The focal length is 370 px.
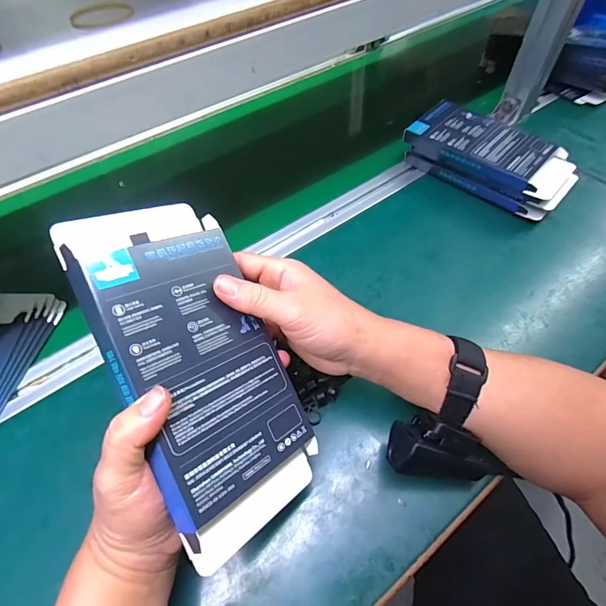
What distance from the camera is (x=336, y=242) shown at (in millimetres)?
445

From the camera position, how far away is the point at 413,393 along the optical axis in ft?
0.92

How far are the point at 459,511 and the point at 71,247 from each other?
331 mm

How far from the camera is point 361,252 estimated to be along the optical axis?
0.43m

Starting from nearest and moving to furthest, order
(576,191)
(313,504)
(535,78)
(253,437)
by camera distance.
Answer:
(253,437) < (313,504) < (576,191) < (535,78)

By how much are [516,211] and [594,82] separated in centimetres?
31.9

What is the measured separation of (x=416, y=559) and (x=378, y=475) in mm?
59

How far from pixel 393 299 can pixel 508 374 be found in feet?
0.50

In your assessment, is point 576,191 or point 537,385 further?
point 576,191

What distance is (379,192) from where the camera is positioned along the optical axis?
19.48 inches

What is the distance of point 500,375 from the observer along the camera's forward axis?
0.869 feet

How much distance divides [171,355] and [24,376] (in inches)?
9.68

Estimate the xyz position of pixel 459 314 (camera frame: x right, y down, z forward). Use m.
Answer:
(0.166, 0.012, 0.388)

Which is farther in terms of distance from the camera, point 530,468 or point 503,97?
point 503,97

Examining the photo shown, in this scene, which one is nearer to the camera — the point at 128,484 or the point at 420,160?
the point at 128,484

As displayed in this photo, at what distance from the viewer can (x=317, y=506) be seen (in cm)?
29.7

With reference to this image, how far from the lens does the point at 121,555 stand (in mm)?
211

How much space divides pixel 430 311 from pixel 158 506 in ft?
0.98

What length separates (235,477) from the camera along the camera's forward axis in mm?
224

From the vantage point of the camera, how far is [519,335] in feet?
1.22

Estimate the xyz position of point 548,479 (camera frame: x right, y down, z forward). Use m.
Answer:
(0.181, 0.130, 0.277)

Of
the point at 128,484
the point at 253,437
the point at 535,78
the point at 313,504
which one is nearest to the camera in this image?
the point at 128,484

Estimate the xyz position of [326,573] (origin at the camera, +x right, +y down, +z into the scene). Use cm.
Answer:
(1.7, 19.3, 27.2)
